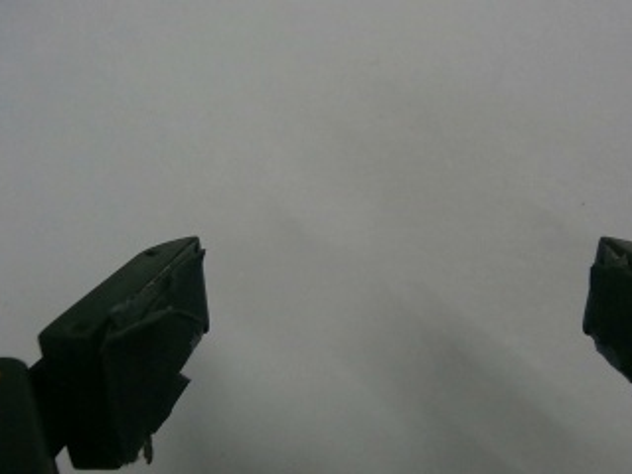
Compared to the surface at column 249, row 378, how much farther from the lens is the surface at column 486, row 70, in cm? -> About 3.5 cm
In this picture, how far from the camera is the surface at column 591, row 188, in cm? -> About 14.9 cm
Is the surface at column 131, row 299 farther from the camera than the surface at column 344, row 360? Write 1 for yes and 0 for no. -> 0
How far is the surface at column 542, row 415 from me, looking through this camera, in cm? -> About 12.3 cm
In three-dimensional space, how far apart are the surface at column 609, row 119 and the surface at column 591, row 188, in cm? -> About 3.4 cm
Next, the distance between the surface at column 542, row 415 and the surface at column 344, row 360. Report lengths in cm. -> About 6.2 cm
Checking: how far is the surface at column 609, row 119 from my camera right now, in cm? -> About 15.9 cm
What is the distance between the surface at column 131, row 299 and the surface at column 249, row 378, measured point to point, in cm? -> About 8.2 cm
